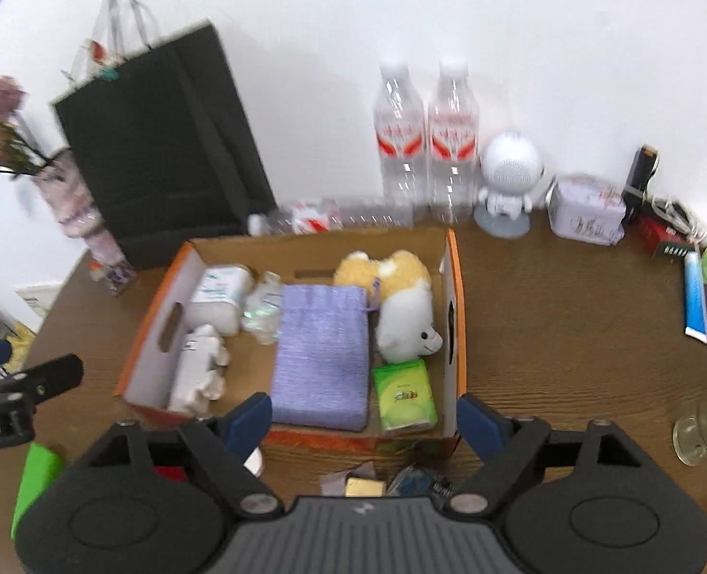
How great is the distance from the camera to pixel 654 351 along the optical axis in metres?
0.30

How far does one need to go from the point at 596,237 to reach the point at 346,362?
387mm

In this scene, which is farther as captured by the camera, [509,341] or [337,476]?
[509,341]

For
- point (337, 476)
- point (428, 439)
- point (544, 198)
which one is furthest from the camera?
point (544, 198)

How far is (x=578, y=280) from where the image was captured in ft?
1.27

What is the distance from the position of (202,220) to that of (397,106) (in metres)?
0.29

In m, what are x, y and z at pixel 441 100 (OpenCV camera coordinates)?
(0.100, -0.221, 0.370)

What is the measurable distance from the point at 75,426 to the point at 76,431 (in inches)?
0.40

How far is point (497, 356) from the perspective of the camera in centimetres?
34.1

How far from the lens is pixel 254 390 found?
13.84 inches

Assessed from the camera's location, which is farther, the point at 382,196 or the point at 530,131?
the point at 382,196

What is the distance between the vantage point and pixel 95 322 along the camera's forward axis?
18.55 inches

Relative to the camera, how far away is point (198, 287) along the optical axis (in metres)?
0.44

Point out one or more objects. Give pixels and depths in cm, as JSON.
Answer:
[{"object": "box", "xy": [453, 275], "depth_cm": 32.9}, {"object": "brown worktop", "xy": [557, 329], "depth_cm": 34.8}]

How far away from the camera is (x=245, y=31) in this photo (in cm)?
34.8

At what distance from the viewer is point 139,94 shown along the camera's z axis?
12.36 inches

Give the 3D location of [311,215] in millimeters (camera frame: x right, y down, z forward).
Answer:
(-52, -89, 436)
